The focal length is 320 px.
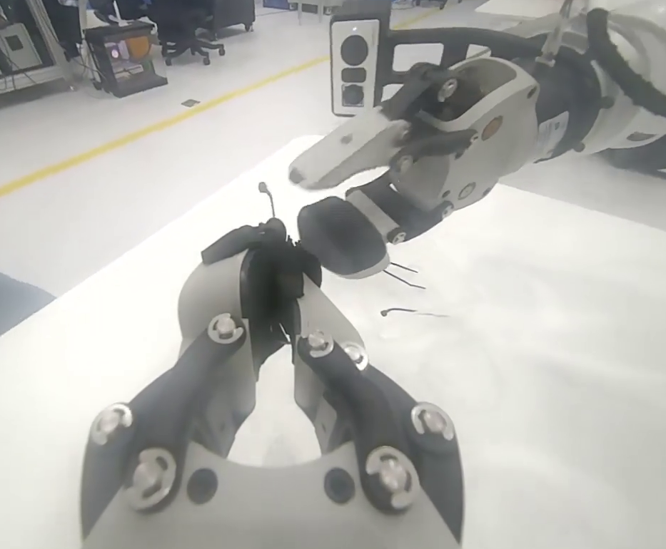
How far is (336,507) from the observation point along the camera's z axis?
0.06 m

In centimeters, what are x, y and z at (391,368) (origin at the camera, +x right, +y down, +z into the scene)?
(5.0, 8.6, 31.7)

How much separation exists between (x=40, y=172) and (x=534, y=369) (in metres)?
2.20

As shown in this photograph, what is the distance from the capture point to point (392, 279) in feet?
1.29

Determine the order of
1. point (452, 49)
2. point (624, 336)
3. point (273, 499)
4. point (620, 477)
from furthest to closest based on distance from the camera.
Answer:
point (624, 336) → point (620, 477) → point (452, 49) → point (273, 499)

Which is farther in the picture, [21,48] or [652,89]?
[21,48]

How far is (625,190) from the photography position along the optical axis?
1983 millimetres

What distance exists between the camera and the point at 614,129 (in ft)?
0.67

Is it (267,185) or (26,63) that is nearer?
(267,185)

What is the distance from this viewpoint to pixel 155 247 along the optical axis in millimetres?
376

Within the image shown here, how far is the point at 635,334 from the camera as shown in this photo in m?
0.38

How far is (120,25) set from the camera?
6.962 feet

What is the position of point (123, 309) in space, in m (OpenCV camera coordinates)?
(-0.227, 0.038, 0.310)

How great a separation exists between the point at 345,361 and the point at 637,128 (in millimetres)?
232

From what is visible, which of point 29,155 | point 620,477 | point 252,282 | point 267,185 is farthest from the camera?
point 29,155

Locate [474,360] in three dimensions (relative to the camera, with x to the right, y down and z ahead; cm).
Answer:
(12.8, 8.0, 33.7)

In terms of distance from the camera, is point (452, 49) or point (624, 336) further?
point (624, 336)

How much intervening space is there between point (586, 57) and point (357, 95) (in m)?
0.12

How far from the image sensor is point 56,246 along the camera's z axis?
114.9cm

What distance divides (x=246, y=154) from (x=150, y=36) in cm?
170.9

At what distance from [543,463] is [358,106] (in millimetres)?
304

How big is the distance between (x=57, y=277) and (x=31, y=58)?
88.85 inches

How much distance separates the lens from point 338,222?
0.540 feet
